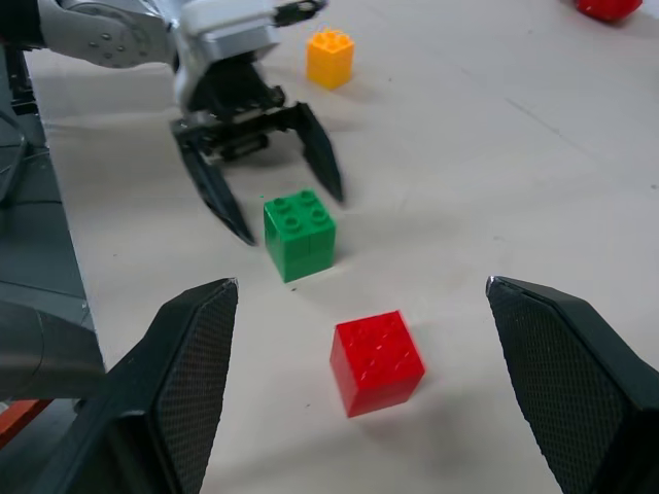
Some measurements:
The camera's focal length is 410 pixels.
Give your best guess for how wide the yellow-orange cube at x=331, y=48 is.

40 mm

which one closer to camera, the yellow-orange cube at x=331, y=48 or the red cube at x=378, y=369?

the red cube

